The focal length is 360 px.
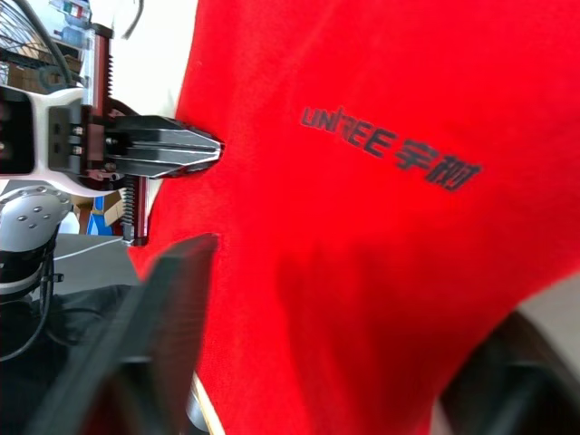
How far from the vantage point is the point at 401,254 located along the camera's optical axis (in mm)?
81

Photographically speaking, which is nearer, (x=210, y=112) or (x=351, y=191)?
(x=351, y=191)

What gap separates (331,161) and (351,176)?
0.037 feet

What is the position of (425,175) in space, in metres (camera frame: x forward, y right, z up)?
(0.079, 0.030, 0.009)

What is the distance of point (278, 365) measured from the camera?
0.12 meters

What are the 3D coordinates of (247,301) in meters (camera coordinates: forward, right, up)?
(0.141, -0.017, -0.035)

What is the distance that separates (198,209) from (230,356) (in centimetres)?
7.2

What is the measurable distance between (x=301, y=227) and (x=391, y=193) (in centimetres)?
3.9

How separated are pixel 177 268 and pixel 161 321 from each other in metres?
0.01

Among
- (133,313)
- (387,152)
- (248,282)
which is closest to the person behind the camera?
(133,313)

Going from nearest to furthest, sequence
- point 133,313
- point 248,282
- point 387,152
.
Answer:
point 133,313, point 387,152, point 248,282

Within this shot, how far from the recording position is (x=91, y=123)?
0.17 meters

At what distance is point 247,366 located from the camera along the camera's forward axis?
13.3cm

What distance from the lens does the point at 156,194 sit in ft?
0.69

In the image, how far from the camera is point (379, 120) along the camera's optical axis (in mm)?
92

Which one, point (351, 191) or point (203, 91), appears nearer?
point (351, 191)

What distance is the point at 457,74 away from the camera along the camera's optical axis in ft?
0.25

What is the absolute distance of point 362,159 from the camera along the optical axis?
95 mm

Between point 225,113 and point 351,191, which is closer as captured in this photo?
point 351,191

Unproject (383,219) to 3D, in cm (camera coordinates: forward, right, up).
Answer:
(8.6, 2.2, -0.1)

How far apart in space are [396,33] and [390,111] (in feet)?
0.07

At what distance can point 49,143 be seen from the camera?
0.18m
